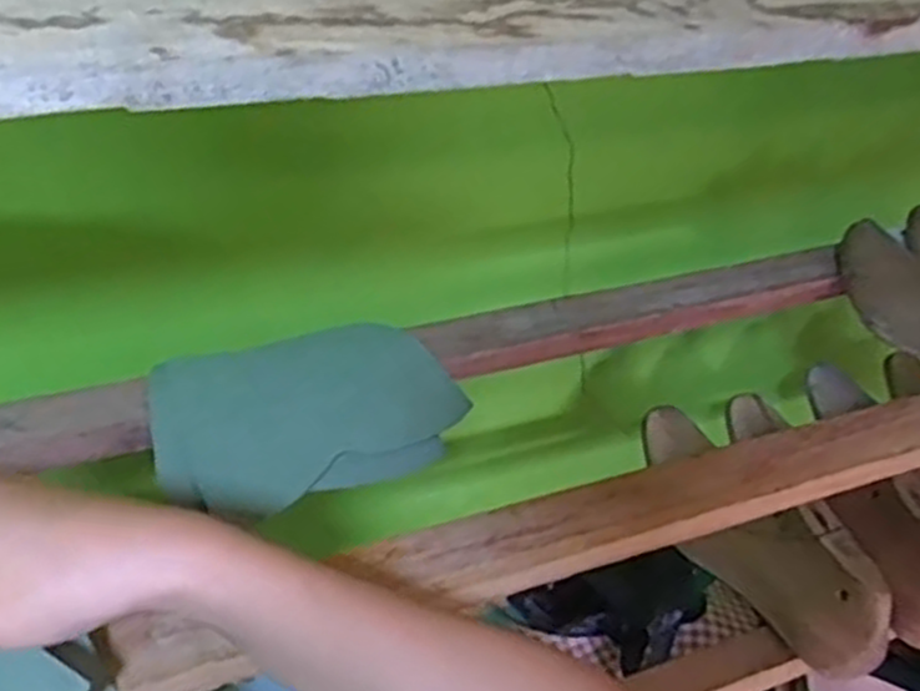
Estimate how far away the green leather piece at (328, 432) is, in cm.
54.4
